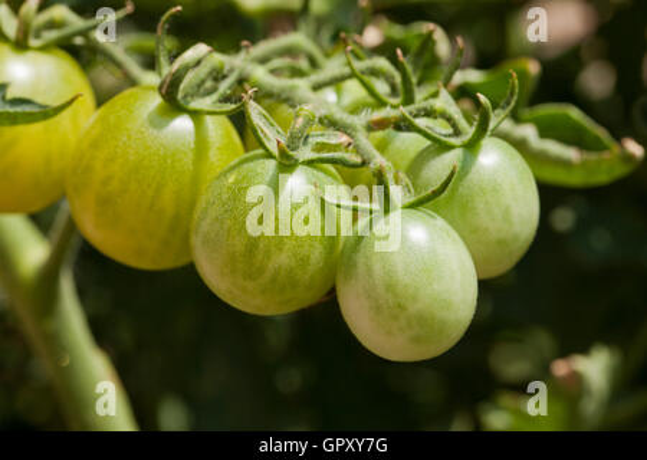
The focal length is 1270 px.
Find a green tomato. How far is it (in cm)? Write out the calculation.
Pixel: (145, 177)
Edges: (109, 256), (176, 109)
Apparent size = √((176 − 109)² + (256 − 109)²) = 162 px
Physical size ≈ 2.9 cm
Distance from the camera = focal length × physical size ÷ apparent size = 1270 × 2.9 ÷ 162 = 22.7 cm
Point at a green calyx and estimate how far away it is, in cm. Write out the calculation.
Pixel: (193, 76)
Edges: (157, 28), (226, 114)
Apparent size = √((226 − 157)² + (114 − 28)²) = 110 px
Physical size ≈ 2.0 cm
Distance from the camera = focal length × physical size ÷ apparent size = 1270 × 2.0 ÷ 110 = 23.1 cm
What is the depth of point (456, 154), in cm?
22.3
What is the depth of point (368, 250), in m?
0.209
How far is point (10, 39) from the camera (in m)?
0.245
